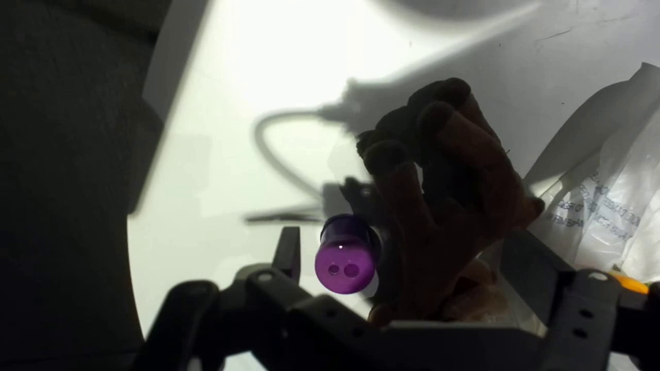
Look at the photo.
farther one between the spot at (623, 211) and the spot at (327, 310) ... spot at (623, 211)
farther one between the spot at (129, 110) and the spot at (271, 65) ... spot at (129, 110)
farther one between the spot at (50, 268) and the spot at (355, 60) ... spot at (50, 268)
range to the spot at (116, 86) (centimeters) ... 109
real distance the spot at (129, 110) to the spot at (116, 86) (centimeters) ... 7
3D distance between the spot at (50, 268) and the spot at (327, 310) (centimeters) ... 160
